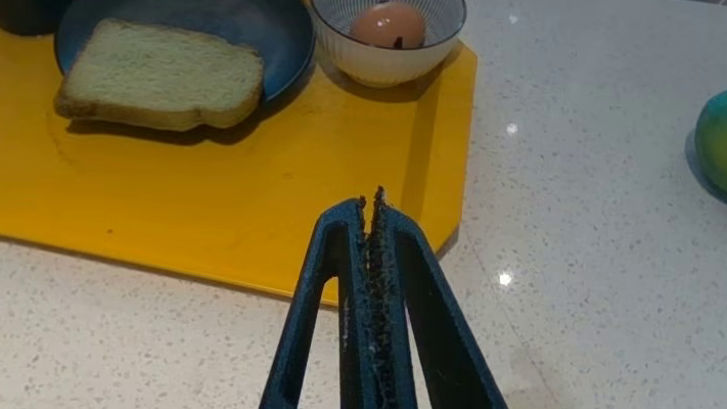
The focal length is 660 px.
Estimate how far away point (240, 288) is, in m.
0.40
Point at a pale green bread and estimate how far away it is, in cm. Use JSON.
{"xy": [160, 78], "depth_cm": 46.4}
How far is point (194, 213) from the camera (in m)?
0.43
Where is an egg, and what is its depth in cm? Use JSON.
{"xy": [392, 24], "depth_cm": 49.2}
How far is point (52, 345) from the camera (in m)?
0.38
